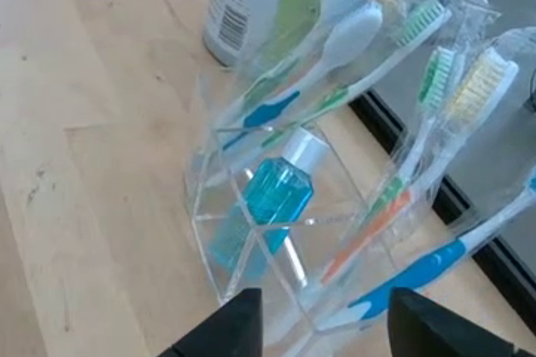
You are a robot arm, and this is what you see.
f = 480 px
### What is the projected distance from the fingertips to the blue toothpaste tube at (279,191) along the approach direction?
Approx. 16.3 centimetres

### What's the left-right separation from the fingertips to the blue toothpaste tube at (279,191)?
Left 1.0 centimetres

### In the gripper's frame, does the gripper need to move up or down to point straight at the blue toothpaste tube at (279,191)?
Down

